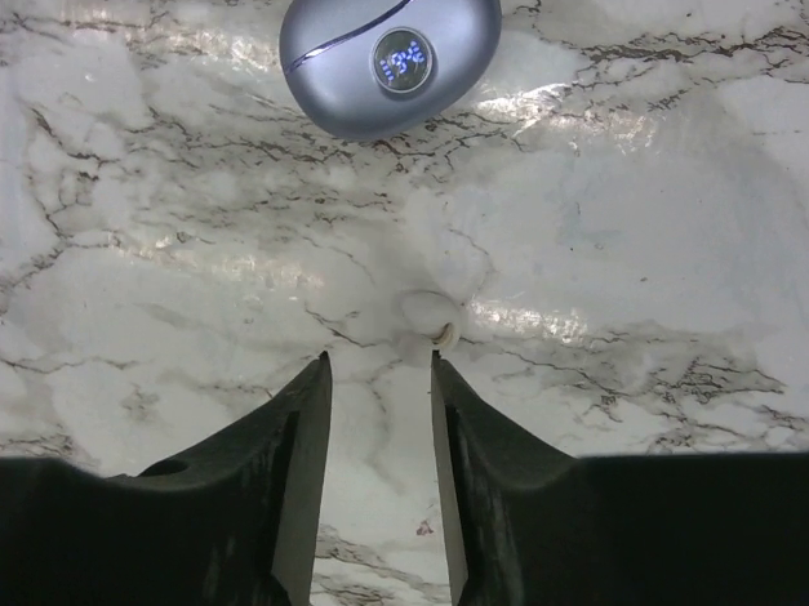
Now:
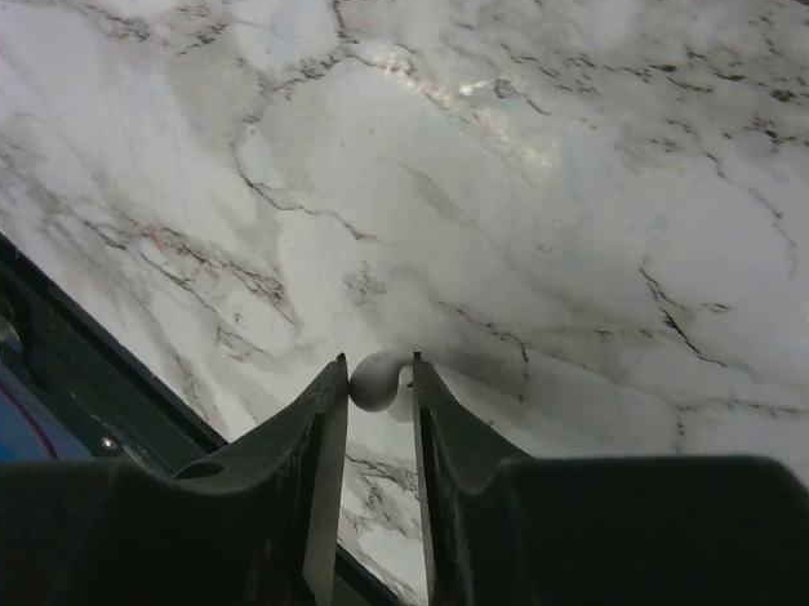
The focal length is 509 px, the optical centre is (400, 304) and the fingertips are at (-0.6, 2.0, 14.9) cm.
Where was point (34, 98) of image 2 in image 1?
out of view
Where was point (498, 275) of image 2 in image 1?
[229, 350]
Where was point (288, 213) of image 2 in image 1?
[55, 373]
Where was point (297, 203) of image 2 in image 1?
[61, 362]
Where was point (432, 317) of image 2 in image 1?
[200, 400]
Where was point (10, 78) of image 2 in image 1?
out of view
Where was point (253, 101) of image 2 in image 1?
out of view
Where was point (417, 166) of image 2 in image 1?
[146, 301]
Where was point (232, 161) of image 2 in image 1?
out of view
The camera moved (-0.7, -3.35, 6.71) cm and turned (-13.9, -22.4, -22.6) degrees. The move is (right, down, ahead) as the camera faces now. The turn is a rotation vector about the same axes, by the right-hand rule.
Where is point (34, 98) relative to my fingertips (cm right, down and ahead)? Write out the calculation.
In image 1: out of view, so can't triangulate
Depth ≈ 21.4 cm
Right of the camera ≈ -15.7 cm
Down from the camera ≈ -8.8 cm
From the fingertips = (right, down, depth) - fingertips = (-15.7, -8.8, 21.4) - (-0.6, 2.0, 14.9) = (-15.1, -10.8, 6.5) cm
Between the fingers? no
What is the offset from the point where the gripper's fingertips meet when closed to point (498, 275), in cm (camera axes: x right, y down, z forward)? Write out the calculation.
In image 1: (229, 350)
Lens distortion: small
Without the rotation = (229, 350) rotated by (13.9, 22.4, 22.6) degrees = (449, 199)
Disparity in y = 199 - 275 = -76 px
Pixels from centre = 199 - 304 = -105 px
Depth = (focal length × move down - pixels from centre × move ahead) / disparity = (509 × (-3.35) - (-105) × 6.71) / (-76) = (-1705.15 - (-704.55)) / (-76) = -1000.6 / (-76) = 13.2 cm
Right of the camera = (x - centre x) × depth / focal length = (498 - 400) × 13.2 / 509 = 2.5 cm
Down from the camera = (y - centre y) × depth / focal length = (275 - 304) × 13.2 / 509 = -0.8 cm
From the fingertips = (right, down, depth) - fingertips = (2.5, -0.8, 13.2) - (-0.6, 2.0, 14.9) = (3.1, -2.8, -1.7) cm
Between the fingers? no
